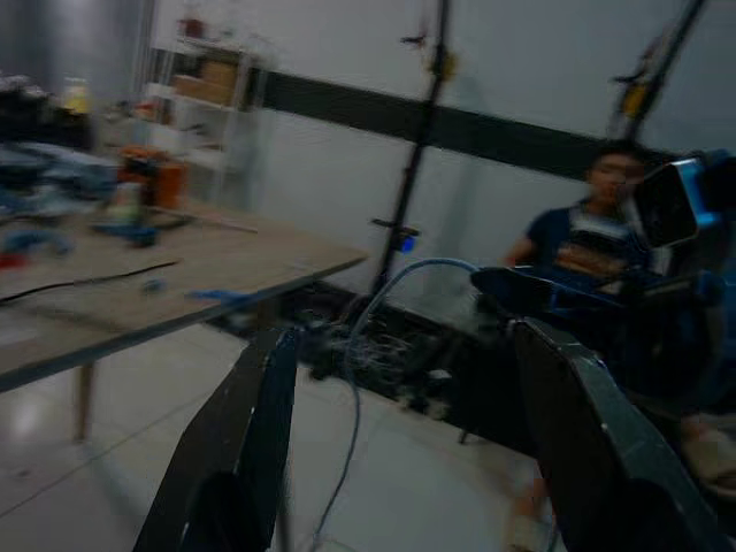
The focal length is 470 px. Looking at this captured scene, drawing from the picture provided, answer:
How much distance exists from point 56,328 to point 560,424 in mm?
452

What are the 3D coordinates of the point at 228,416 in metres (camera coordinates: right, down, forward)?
(-0.023, 0.023, 0.073)

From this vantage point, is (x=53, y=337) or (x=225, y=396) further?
(x=53, y=337)

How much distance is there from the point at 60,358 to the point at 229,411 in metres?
0.387

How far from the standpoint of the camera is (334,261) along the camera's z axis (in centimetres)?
84.4

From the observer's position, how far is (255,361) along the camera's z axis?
0.279 ft

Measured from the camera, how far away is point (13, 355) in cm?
35.8

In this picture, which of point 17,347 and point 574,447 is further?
point 17,347

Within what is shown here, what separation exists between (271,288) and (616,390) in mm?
609

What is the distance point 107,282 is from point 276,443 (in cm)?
52.4

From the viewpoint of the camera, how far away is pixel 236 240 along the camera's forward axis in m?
0.820

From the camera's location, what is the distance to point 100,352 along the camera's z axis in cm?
41.3

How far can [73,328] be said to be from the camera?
0.416 m

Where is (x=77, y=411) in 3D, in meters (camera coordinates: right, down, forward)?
(-0.770, 0.357, 1.200)

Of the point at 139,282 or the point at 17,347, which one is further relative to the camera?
the point at 139,282

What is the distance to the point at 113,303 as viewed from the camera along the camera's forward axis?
48.1cm

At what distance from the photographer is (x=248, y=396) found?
7.8 cm
